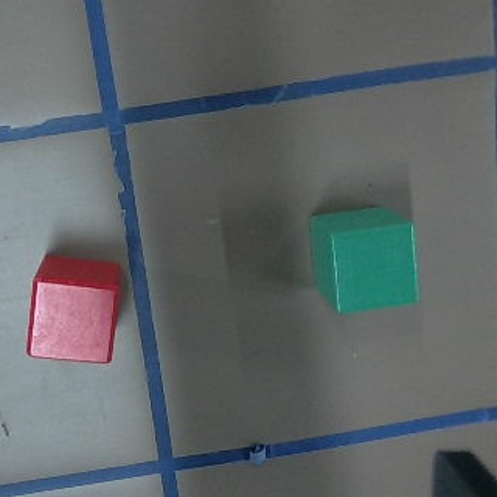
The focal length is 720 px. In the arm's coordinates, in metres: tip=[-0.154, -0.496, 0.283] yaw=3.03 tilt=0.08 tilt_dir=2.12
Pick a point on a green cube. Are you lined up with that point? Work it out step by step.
Green cube: pixel (362, 247)
Spot straight below the gripper: (150, 220)
Gap right in the image ≈ 0.118 m
Gap up in the image ≈ -0.010 m
Image right, in the arm's axes = (cos(yaw), sin(yaw)) = (cos(3.03), sin(3.03)) = (-0.994, 0.111)
Image up, in the arm's axes = (-sin(yaw), cos(yaw)) = (-0.111, -0.994)
Move = gap right × image right + gap up × image up = 0.118 × (-0.994, 0.111) + (-0.010) × (-0.111, -0.994) = (-0.116, 0.023) m
Goal = tip + move = (-0.154, -0.496) + (-0.116, 0.023) = (-0.270, -0.473) m
Length of the move = √((-0.116)² + 0.023²) = 0.118 m
Lined up (within 0.02 m)? 0.118 ≥ 0.02, so no
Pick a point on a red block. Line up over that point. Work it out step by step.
Red block: pixel (76, 291)
Spot straight below the gripper: (150, 220)
Gap right in the image ≈ -0.045 m
Gap up in the image ≈ -0.030 m
Image right, in the arm's axes = (cos(yaw), sin(yaw)) = (cos(3.03), sin(3.03)) = (-0.994, 0.111)
Image up, in the arm's axes = (-sin(yaw), cos(yaw)) = (-0.111, -0.994)
Move = gap right × image right + gap up × image up = -0.045 × (-0.994, 0.111) + (-0.030) × (-0.111, -0.994) = (0.048, 0.025) m
Goal = tip + move = (-0.154, -0.496) + (0.048, 0.025) = (-0.106, -0.471) m
Length of the move = √(0.048² + 0.025²) = 0.054 m
Lined up before the move (within 0.02 m)? 0.054 ≥ 0.02, so no
